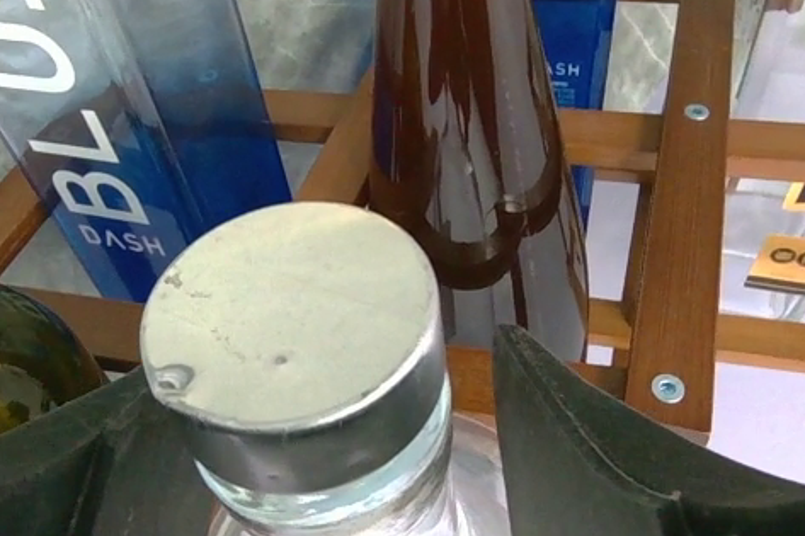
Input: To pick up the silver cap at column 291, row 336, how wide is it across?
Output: 3.2 centimetres
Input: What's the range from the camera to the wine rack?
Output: 22.5 centimetres
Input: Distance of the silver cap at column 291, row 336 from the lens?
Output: 7.9 centimetres
